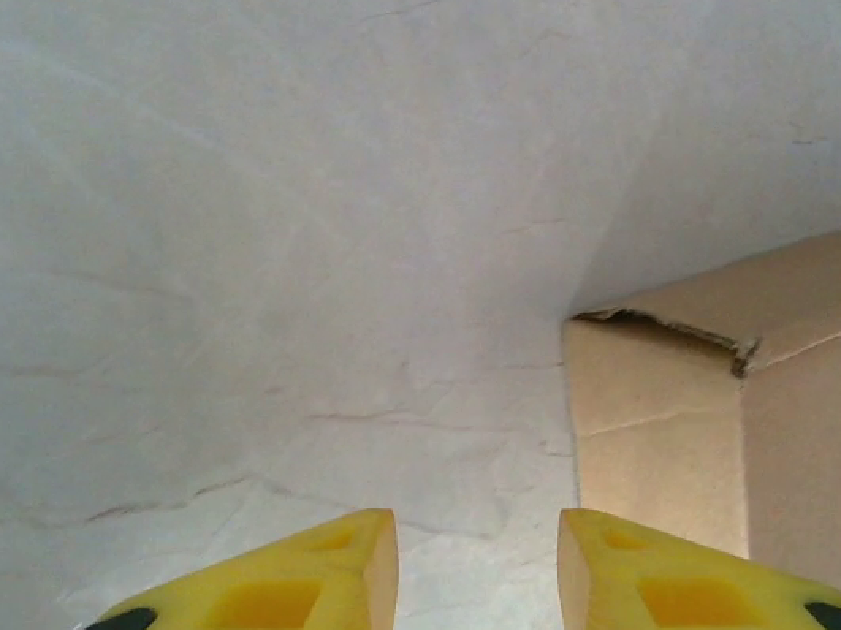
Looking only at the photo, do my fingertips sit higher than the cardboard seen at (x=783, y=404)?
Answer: No.
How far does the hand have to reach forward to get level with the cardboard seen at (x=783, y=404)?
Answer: It's 2.5 cm.
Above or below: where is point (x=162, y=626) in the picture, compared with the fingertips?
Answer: Point (x=162, y=626) appears below the fingertips in the picture.
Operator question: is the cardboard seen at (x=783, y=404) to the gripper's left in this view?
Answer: No
